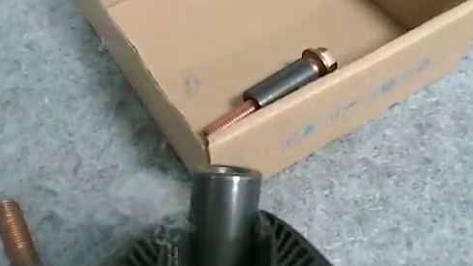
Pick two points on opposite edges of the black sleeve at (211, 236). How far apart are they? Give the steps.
Actual span ≈ 1.9 cm
Edges: (187, 233), (255, 242)
Span in the image = √((255 − 187)² + (242 − 233)²) = 69 px
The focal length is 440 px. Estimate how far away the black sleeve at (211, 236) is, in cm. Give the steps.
Depth = focal length × actual span / span in the image = 440 × 1.9 / 69 = 12.1 cm
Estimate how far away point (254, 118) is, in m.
0.154
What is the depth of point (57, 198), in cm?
19.3
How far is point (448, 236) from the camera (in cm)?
18.4
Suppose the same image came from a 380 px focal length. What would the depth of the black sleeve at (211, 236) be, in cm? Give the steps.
Depth = focal length × actual span / span in the image = 380 × 1.9 / 69 = 10.5 cm
